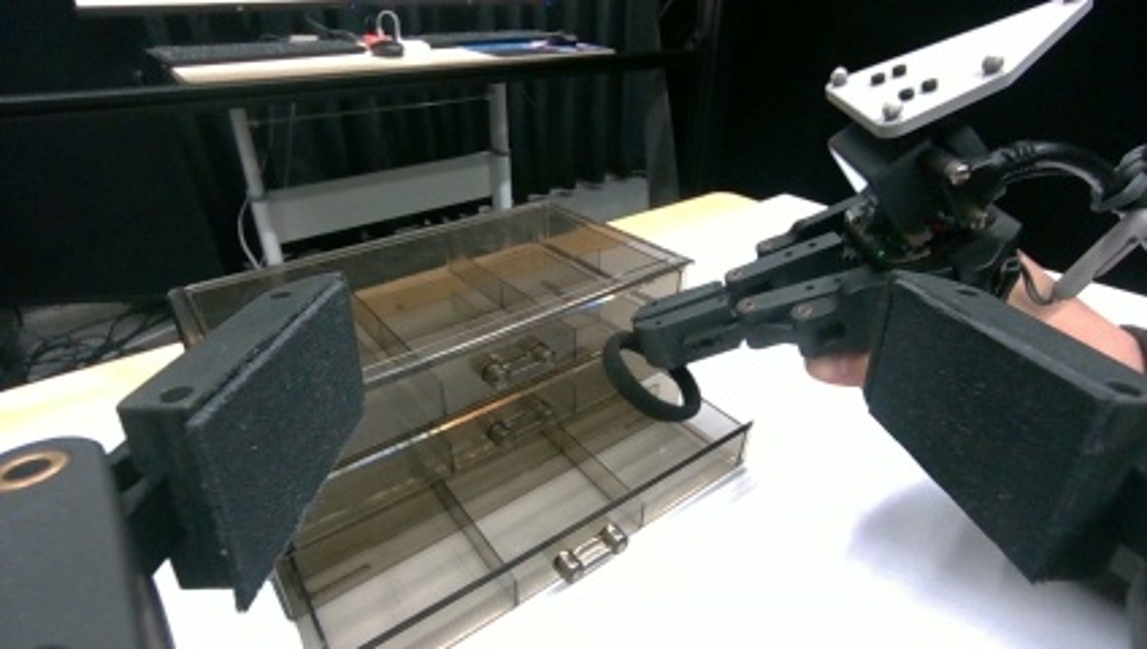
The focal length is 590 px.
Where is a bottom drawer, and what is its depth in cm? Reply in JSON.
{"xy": [550, 471], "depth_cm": 31.8}
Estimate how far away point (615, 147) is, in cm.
263.7
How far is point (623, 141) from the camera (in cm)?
263.4
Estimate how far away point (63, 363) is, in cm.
154.8
